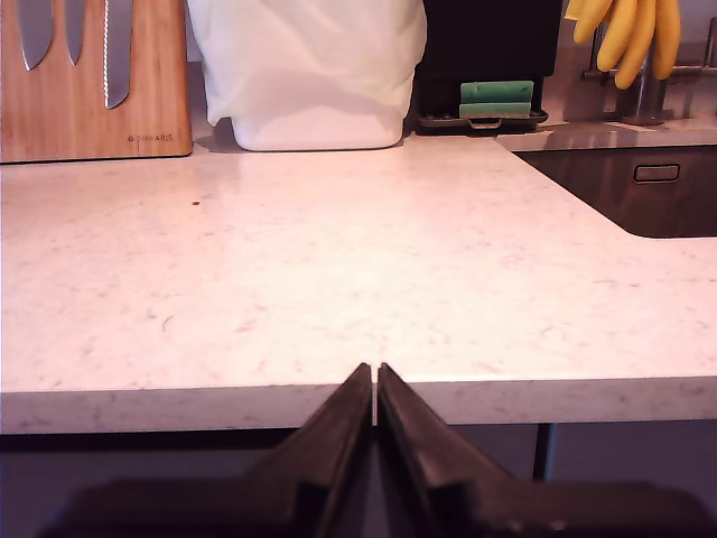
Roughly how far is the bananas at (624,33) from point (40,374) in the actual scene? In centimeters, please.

70.1 centimetres.

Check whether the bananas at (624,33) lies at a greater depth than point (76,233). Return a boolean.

True

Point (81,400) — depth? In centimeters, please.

17.0 centimetres.

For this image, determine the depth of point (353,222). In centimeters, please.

34.6 centimetres.

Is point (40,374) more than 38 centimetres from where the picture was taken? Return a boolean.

False

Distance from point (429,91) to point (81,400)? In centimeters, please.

65.5 centimetres.

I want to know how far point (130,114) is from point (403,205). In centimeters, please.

37.5 centimetres.

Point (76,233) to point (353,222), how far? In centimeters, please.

17.4 centimetres.

